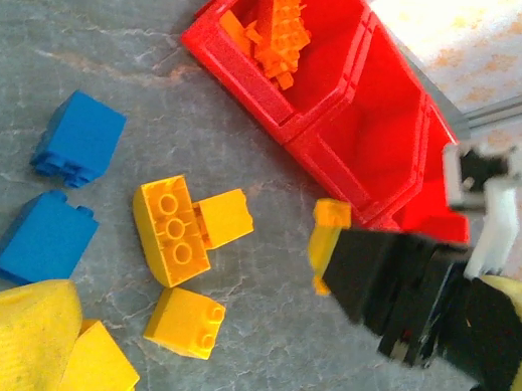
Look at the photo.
For someone standing across from the camera and looking straight back at it, is the blue brick at (74, 150) to the left or right of the small yellow block at (184, 324)?

Right.

Would a coin placed midway between the blue brick at (74, 150) and the small yellow block at (184, 324) be on the right of the small yellow block at (184, 324) in the photo?

No.

Zoomed in at the top of this image and scrolling down, which of the small yellow block at (184, 324) or the blue brick at (74, 150) comes into view first?

The blue brick.

